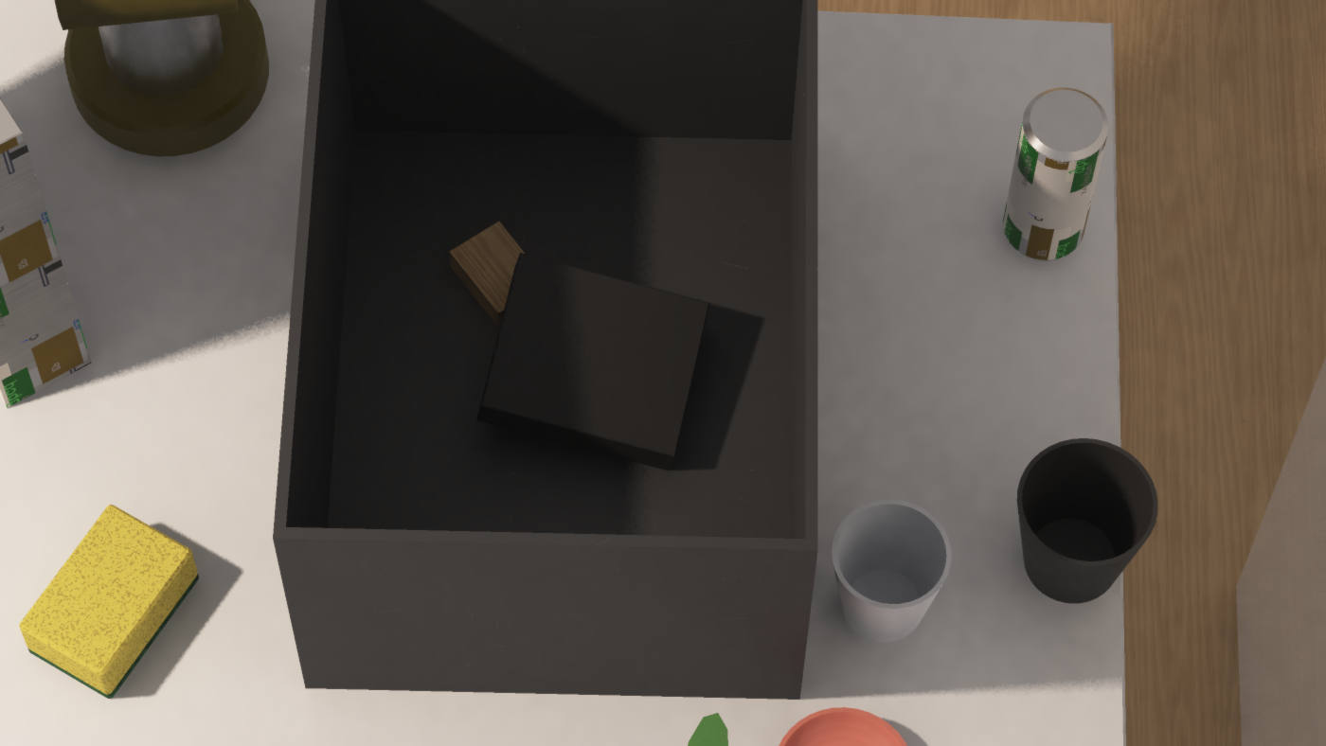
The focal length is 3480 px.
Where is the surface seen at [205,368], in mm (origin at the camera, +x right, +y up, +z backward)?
(-291, 3, -2209)

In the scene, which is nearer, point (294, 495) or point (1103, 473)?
point (294, 495)

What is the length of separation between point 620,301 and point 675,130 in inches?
6.17

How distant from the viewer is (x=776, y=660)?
6.744ft

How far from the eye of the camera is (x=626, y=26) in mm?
2169

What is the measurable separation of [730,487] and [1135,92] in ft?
4.457

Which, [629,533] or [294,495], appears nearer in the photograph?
[294,495]

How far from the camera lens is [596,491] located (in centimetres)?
216.9

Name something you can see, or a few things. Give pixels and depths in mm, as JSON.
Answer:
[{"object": "sponge", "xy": [109, 601], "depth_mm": 2091}, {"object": "block", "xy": [488, 267], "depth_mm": 2218}]

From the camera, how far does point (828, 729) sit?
209.2 cm

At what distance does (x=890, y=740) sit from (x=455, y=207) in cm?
46.1

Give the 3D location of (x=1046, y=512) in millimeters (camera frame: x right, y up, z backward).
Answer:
(237, -86, -2148)

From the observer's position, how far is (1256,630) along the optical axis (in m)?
3.050

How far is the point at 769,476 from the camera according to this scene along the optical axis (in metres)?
2.175

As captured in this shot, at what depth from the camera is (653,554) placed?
192.3 centimetres

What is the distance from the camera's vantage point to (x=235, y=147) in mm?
2284

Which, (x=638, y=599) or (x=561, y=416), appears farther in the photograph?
(x=561, y=416)

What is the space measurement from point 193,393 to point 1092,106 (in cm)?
59.2
